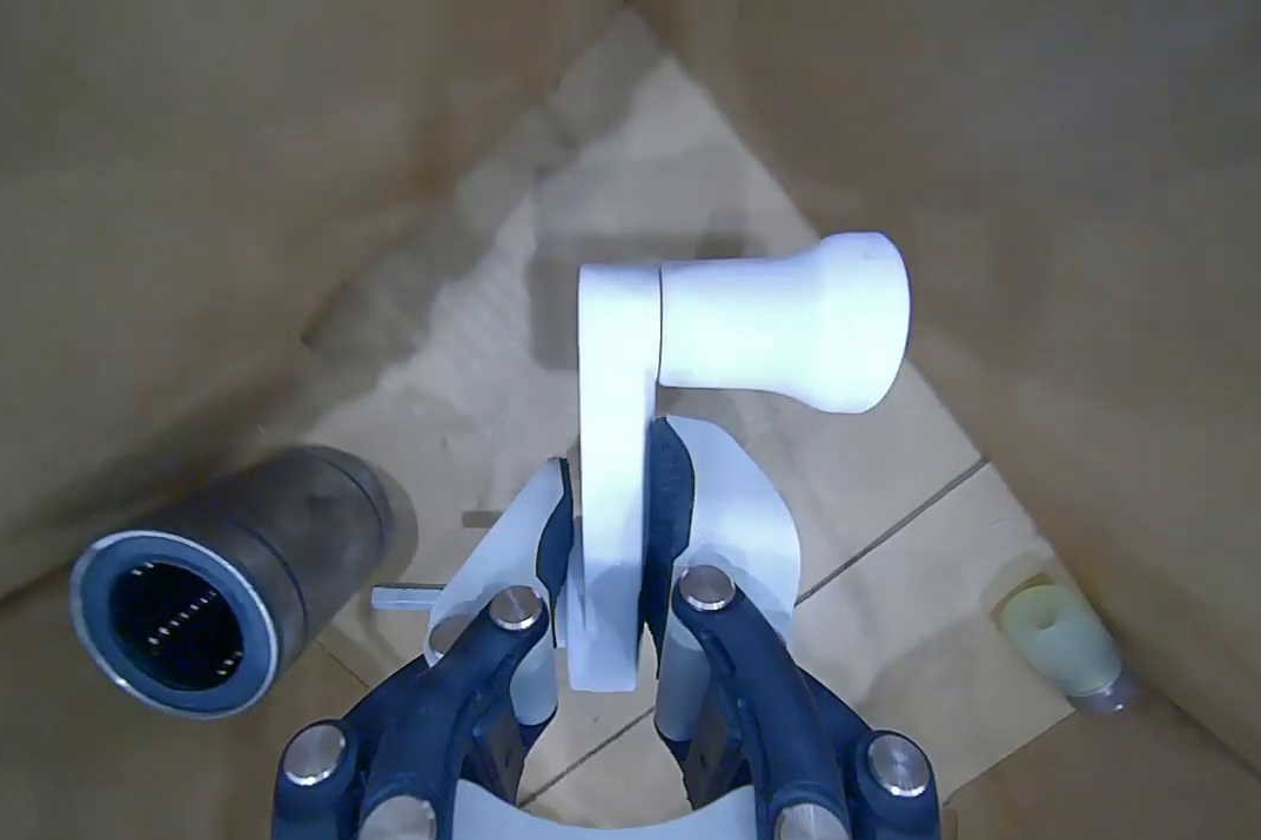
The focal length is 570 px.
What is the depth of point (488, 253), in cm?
16.9
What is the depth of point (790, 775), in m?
0.064
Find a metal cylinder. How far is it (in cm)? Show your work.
Location: (193, 606)
Endpoints: (198, 494), (283, 671)
Apparent size = sqrt((283 - 198)^2 + (671 - 494)^2) = 196 px
Real size ≈ 4.9 cm
Depth = focal length * real size / apparent size = 570 * 4.9 / 196 = 14.2 cm
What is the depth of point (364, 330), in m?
0.175
